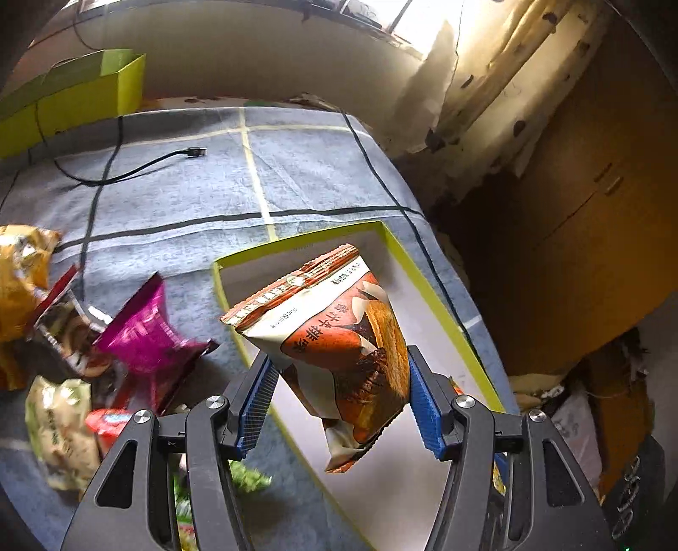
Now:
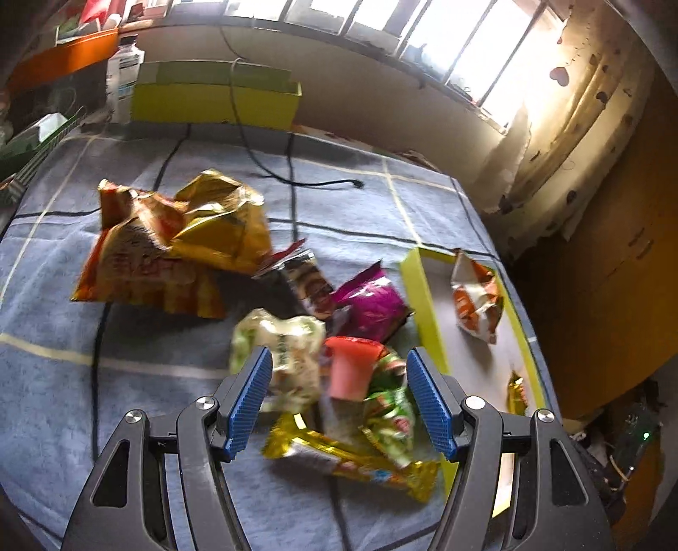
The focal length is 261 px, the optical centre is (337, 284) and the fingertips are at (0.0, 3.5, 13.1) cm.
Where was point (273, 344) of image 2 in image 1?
[46, 420]
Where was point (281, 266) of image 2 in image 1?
[40, 322]
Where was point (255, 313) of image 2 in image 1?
[36, 382]
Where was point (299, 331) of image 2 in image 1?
[65, 402]
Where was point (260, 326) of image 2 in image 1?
[38, 398]
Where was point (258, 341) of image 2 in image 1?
[38, 416]
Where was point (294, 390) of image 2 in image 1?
[74, 472]
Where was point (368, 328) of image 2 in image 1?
[140, 384]
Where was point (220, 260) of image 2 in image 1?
out of view
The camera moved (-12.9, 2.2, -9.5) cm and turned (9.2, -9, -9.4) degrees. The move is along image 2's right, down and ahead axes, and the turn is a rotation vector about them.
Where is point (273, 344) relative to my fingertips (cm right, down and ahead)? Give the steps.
In image 1: (46, 420)
Lens distortion: too large to triangulate
Depth: about 16.8 cm
Right of the camera: about -4.3 cm
Down from the camera: about 4.0 cm
From the fingertips = (right, down, depth) - fingertips = (-4.3, 4.0, 16.8) - (0.0, 3.5, 13.1) = (-4.3, 0.5, 3.7) cm
Would the fingertips close on that exact spot? no
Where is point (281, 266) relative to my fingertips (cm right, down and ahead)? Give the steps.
In image 1: (40, 322)
Lens distortion: too large to triangulate
Depth: about 19.8 cm
Right of the camera = (x - centre x) * depth / focal length = (281 - 337) * 19.8 / 261 = -4.2 cm
Down from the camera = (y - centre y) * depth / focal length = (266 - 284) * 19.8 / 261 = -1.4 cm
From the fingertips = (right, down, depth) - fingertips = (-4.2, -1.4, 19.8) - (0.0, 3.5, 13.1) = (-4.2, -4.9, 6.7) cm
Would the fingertips close on that exact spot? no
